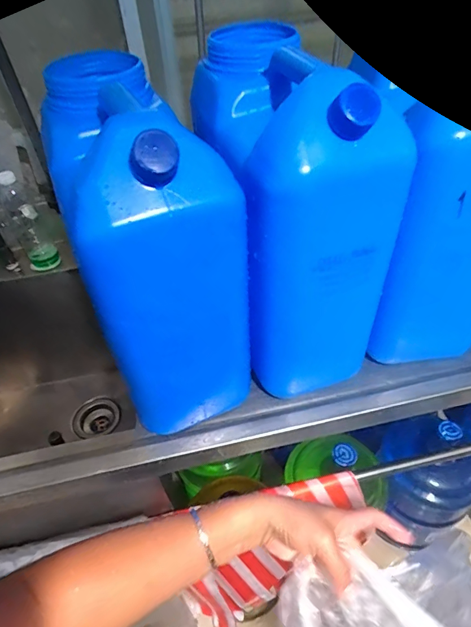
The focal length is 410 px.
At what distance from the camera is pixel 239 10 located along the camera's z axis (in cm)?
95.5

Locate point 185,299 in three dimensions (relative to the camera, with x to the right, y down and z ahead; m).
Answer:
(-0.057, -0.016, 0.468)

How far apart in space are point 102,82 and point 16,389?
98.3 centimetres

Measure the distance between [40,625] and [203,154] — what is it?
0.388m

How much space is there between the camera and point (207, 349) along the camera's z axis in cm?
54.0

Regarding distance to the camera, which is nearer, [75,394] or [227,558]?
[227,558]

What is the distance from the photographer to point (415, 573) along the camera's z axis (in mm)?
413

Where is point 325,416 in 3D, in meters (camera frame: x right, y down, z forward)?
(0.131, 0.151, 0.604)

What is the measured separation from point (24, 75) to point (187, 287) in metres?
0.581

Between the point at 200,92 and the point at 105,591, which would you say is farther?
the point at 200,92

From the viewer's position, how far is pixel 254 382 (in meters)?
0.610

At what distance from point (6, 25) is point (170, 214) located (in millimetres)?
564

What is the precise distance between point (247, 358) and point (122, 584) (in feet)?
0.988

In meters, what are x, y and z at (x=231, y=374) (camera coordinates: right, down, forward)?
(-0.006, 0.086, 0.581)

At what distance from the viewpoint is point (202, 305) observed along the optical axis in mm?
484

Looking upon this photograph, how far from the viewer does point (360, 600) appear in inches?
15.43

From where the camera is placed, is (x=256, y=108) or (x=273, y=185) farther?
(x=256, y=108)

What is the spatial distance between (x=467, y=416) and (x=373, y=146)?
829 mm

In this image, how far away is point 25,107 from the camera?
776 mm

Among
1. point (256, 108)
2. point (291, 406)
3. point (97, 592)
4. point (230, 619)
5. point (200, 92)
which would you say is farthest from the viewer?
point (230, 619)

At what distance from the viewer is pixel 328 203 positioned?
1.314 feet

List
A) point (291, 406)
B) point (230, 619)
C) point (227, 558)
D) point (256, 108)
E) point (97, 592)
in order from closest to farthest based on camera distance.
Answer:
point (97, 592), point (227, 558), point (256, 108), point (291, 406), point (230, 619)

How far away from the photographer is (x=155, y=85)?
893 mm
